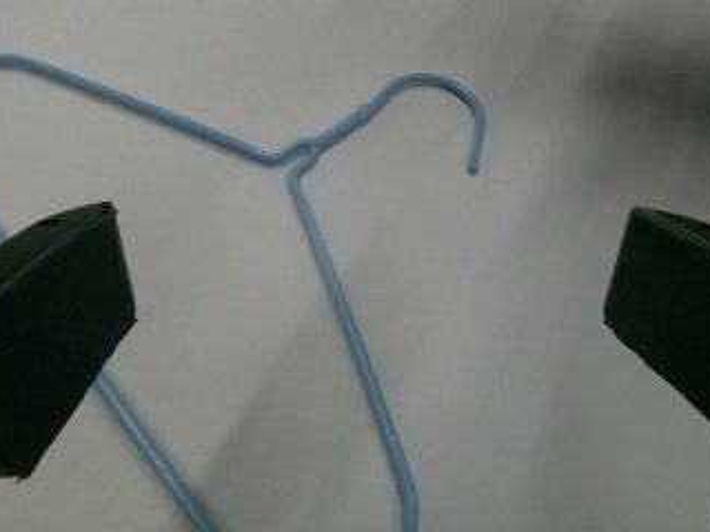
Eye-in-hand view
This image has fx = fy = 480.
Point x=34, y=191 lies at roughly 18.2 centimeters from the camera.
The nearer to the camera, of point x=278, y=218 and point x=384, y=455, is point x=384, y=455.
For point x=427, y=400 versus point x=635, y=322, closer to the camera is point x=635, y=322.
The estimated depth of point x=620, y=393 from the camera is 17.0 centimeters.
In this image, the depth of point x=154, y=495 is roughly 13.7 centimeters.
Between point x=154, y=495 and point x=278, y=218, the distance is 10.3 centimeters.
